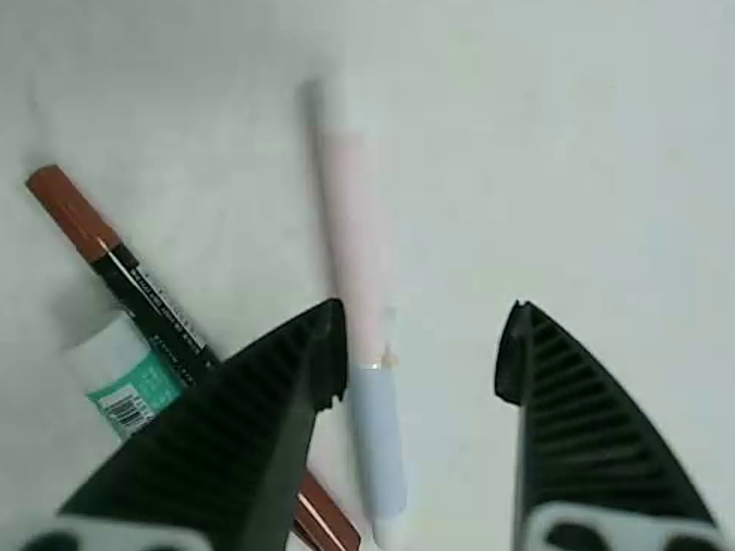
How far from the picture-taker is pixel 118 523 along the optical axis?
8.1 cm

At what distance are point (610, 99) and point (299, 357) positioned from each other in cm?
13.8

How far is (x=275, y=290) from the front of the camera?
19.6cm

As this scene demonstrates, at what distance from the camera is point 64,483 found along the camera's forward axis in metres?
0.202

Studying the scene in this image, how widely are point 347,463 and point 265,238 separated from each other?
3.04 inches

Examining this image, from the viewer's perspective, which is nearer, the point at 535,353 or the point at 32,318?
the point at 535,353

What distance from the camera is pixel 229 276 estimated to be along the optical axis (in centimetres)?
19.3

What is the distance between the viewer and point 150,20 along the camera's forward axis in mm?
177

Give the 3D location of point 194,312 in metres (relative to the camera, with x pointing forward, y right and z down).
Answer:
(0.194, -0.049, 0.011)

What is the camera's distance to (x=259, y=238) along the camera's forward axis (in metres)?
0.192

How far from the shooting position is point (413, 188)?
197 millimetres

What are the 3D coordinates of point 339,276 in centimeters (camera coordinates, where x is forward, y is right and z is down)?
(19.9, -0.8, 0.0)

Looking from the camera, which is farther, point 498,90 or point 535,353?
point 498,90

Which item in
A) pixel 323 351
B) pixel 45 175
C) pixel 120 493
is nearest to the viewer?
pixel 120 493

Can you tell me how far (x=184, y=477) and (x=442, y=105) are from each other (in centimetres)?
13.5

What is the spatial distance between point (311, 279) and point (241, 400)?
9.1 cm

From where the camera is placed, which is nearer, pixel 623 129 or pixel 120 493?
pixel 120 493

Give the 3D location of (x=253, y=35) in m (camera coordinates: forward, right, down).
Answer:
(0.182, -0.031, -0.065)

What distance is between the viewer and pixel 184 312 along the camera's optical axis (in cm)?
19.3

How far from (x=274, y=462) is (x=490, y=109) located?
13.3 cm

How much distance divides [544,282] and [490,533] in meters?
0.086

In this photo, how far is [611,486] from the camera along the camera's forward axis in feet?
0.281

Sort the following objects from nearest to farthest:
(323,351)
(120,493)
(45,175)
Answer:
(120,493)
(323,351)
(45,175)
